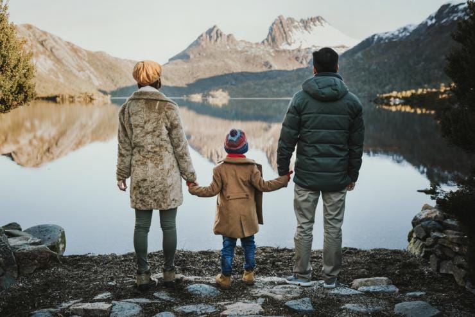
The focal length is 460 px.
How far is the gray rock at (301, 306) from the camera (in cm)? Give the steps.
Endpoints: (284, 305), (311, 301)
Real size ≈ 25.7 cm
Size in pixels = √((311 - 284)² + (305 - 301)²) = 27 px
Depth = focal length × real size / size in pixels = 460 × 25.7 / 27 = 437.9 cm
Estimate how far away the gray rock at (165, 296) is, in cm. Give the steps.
Endpoints: (153, 293), (175, 299)
Real size ≈ 24.0 cm
Size in pixels = √((175 - 153)² + (299 - 293)²) = 23 px
Depth = focal length × real size / size in pixels = 460 × 24.0 / 23 = 480.0 cm
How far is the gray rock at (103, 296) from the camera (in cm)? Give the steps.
Endpoints: (93, 298), (112, 294)
Real size ≈ 20.3 cm
Size in pixels = √((112 - 93)² + (298 - 294)²) = 19 px
Depth = focal length × real size / size in pixels = 460 × 20.3 / 19 = 491.5 cm
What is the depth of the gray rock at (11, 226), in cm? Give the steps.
Endpoints: (1, 227), (21, 228)
Real size ≈ 36.6 cm
Size in pixels = √((21 - 1)² + (228 - 227)²) = 20 px
Depth = focal length × real size / size in pixels = 460 × 36.6 / 20 = 841.8 cm
